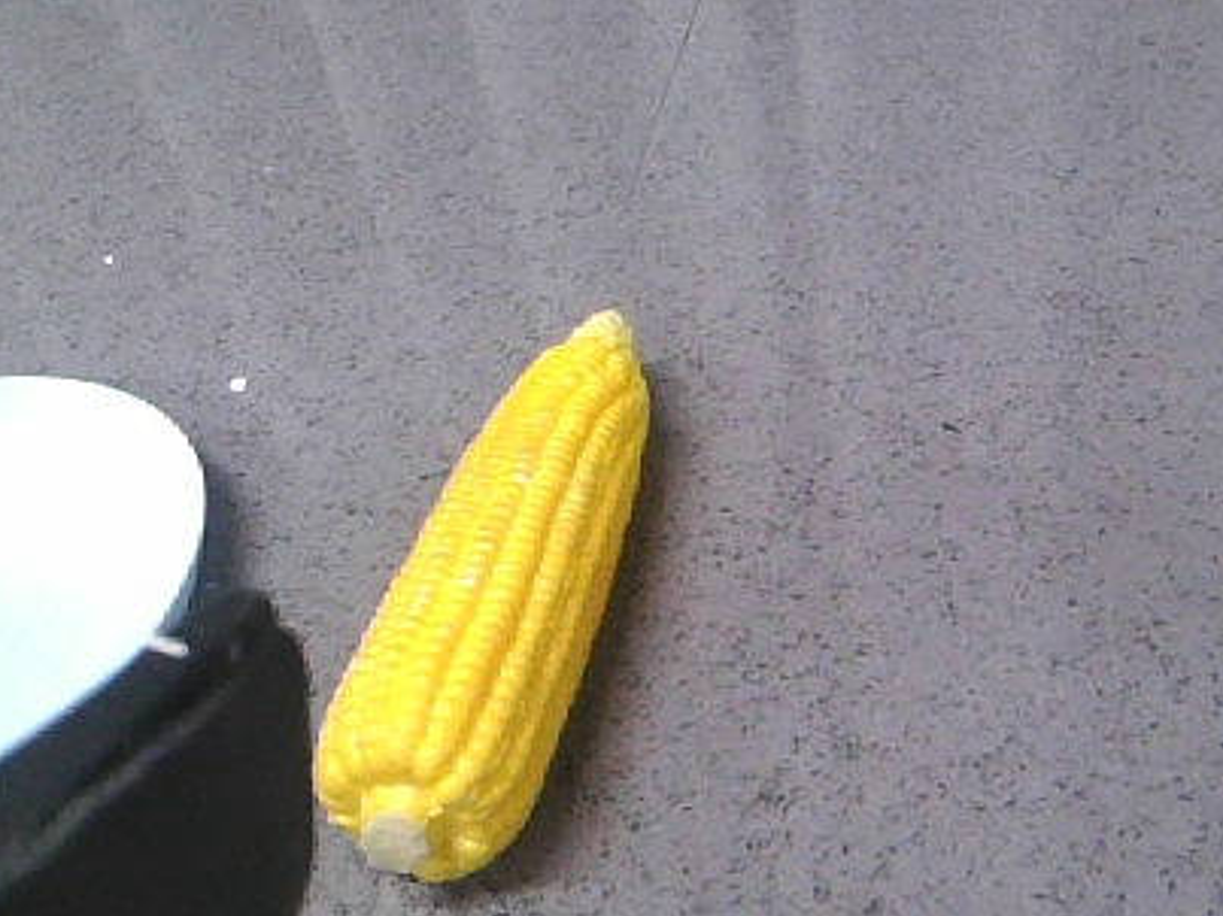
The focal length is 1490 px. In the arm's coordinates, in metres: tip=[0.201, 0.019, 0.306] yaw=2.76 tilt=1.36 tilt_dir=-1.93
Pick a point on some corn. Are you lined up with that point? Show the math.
Corn: at (456, 690)
Where the gripper would land, going straight down: below the image
Offset right in the image ≈ -0.086 m
Offset up in the image ≈ 0.138 m
Image right, in the arm's axes = (cos(yaw), sin(yaw)) = (cos(2.76), sin(2.76)) = (-0.928, 0.372)
Image up, in the arm's axes = (-sin(yaw), cos(yaw)) = (-0.372, -0.928)
Move = offset right × image right + offset up × image up = -0.086 × (-0.928, 0.372) + 0.138 × (-0.372, -0.928) = (0.028, -0.160) m
Goal = tip + move = (0.201, 0.019) + (0.028, -0.160) = (0.229, -0.141) m
Distance to move = √(0.028² + (-0.160)²) = 0.162 m
Lined up (within 0.02 m)? 0.162 ≥ 0.02, so no
